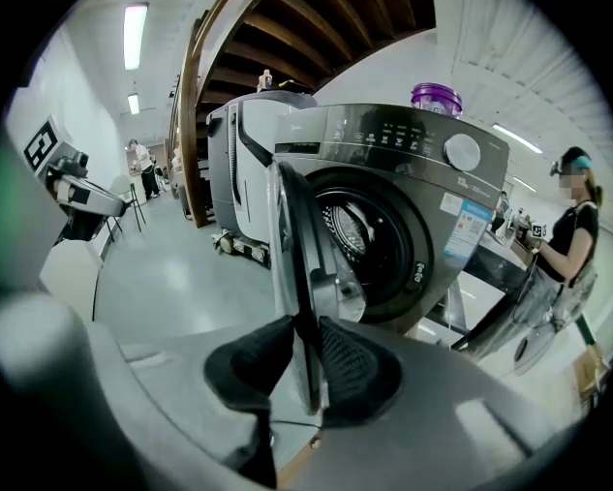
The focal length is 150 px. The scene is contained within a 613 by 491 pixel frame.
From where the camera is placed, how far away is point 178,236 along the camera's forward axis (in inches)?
51.56

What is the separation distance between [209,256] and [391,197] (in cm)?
129.3

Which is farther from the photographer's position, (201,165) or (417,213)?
(201,165)

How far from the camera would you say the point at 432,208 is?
221 millimetres

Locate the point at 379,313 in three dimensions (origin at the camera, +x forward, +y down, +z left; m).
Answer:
(0.412, 0.217, -0.231)

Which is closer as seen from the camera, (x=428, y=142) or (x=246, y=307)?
(x=428, y=142)

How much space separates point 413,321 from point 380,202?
357mm

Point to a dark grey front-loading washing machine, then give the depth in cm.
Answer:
(422, 171), 20.8 cm

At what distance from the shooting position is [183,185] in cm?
135.7

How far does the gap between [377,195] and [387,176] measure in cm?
4.6

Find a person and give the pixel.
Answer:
(567, 229)

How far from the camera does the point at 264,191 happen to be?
70.1 centimetres

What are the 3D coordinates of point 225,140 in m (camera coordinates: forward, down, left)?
(0.649, -0.578, 0.451)

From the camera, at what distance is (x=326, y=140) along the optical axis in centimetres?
29.7

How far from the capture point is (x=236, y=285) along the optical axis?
884 mm

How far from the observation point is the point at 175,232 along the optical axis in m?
1.371

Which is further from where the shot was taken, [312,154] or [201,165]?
[201,165]

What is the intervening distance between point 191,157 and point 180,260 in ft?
3.220

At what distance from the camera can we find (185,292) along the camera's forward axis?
0.792m
